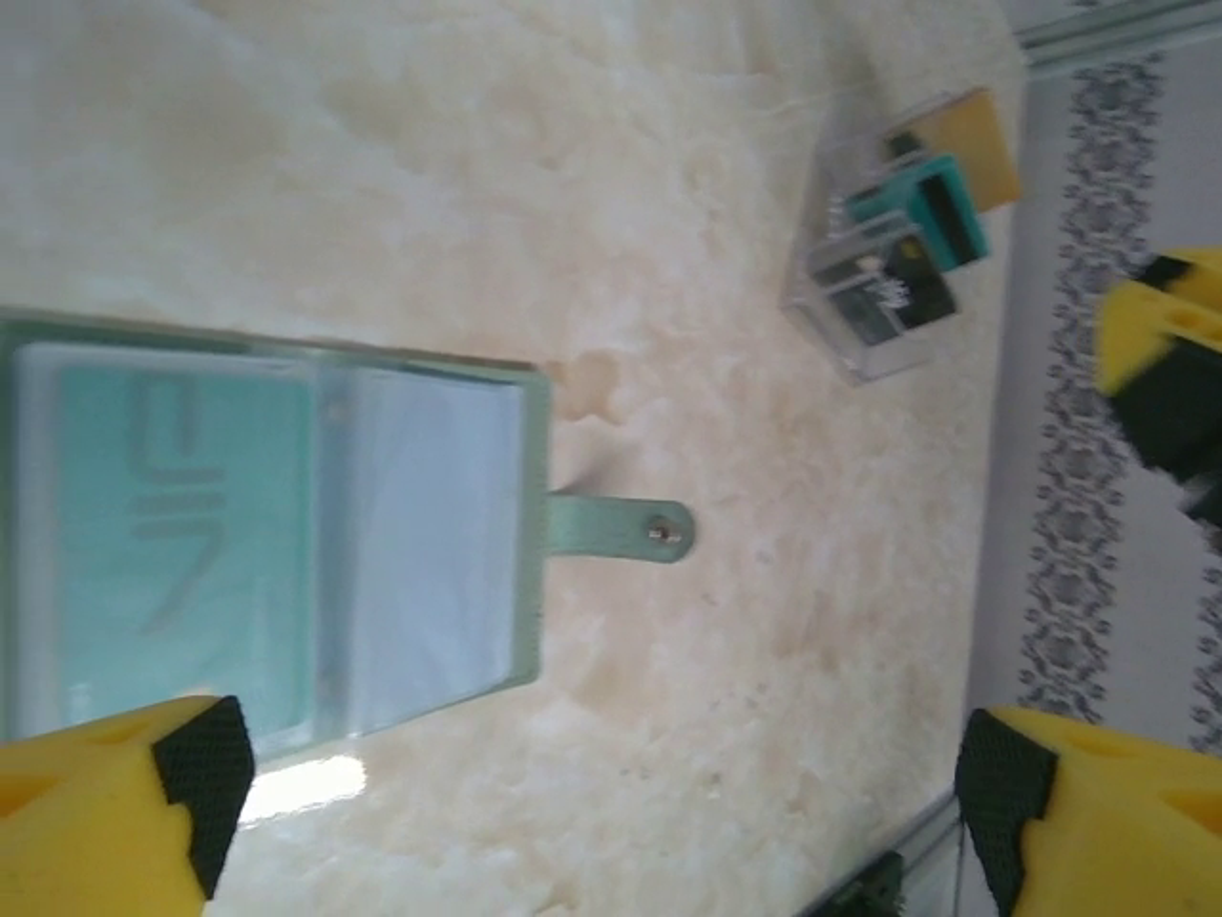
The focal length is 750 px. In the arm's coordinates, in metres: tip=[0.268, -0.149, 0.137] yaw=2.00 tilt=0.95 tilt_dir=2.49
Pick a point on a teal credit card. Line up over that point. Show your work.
Teal credit card: pixel (184, 476)
Where the gripper would land: (199, 596)
Offset right in the image: about -0.002 m
Offset up in the image: about 0.026 m
Image right, in the arm's axes = (cos(yaw), sin(yaw)) = (cos(2.00), sin(2.00)) = (-0.416, 0.909)
Image up, in the arm's axes = (-sin(yaw), cos(yaw)) = (-0.909, -0.416)
Move = offset right * image right + offset up * image up = -0.002 * (-0.416, 0.909) + 0.026 * (-0.909, -0.416) = (-0.023, -0.013) m
New position = tip + move = (0.268, -0.149) + (-0.023, -0.013) = (0.245, -0.162) m
Distance to move = sqrt((-0.023)^2 + (-0.013)^2) = 0.026 m
Lined up before moving (within 0.02 m)? 0.026 >= 0.02, so no
